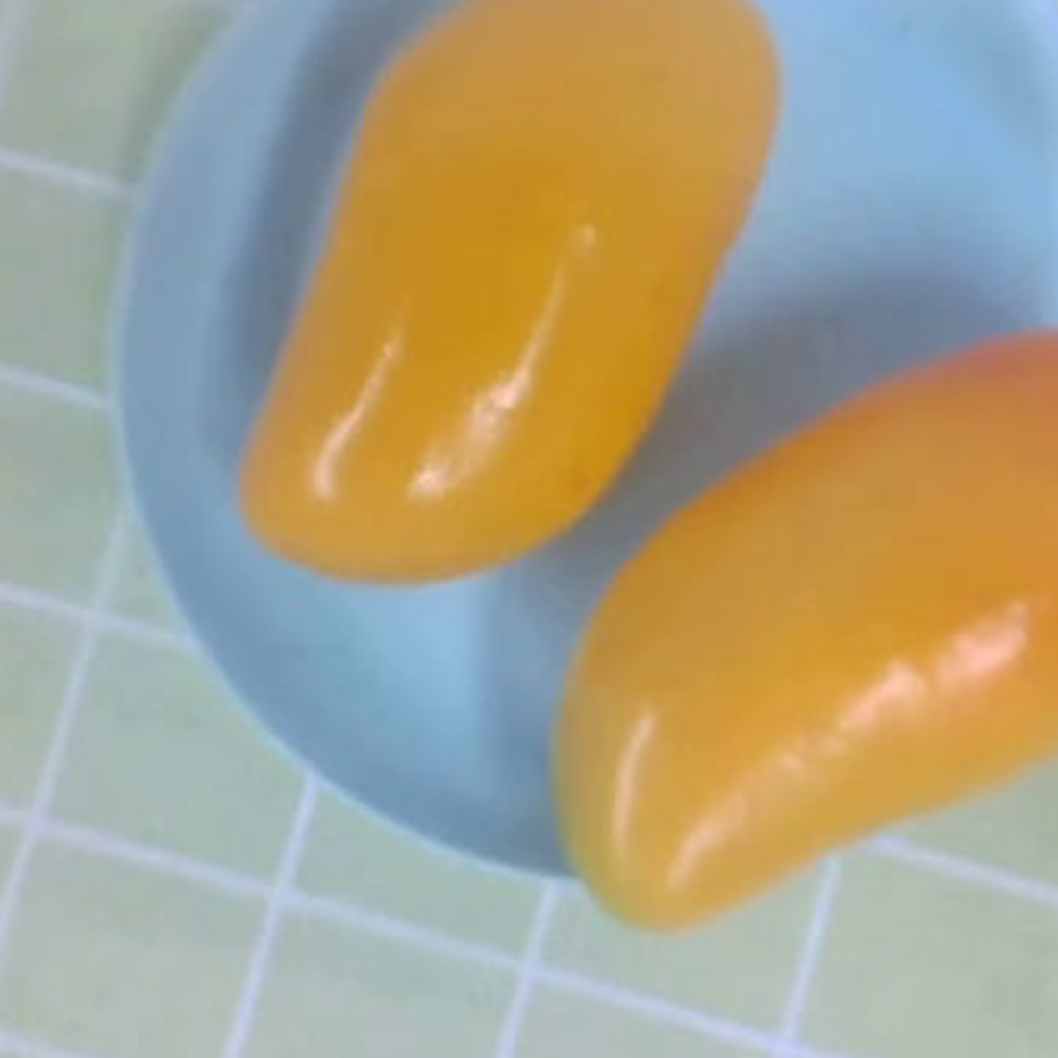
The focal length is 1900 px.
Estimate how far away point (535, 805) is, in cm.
35.4
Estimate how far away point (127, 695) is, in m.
0.365
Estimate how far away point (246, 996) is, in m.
0.360
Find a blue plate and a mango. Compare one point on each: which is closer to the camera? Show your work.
Blue plate: pixel (959, 193), depth ≈ 35.7 cm
Mango: pixel (902, 604), depth ≈ 29.7 cm
Comparison: 29.7 < 35.7
Answer: mango
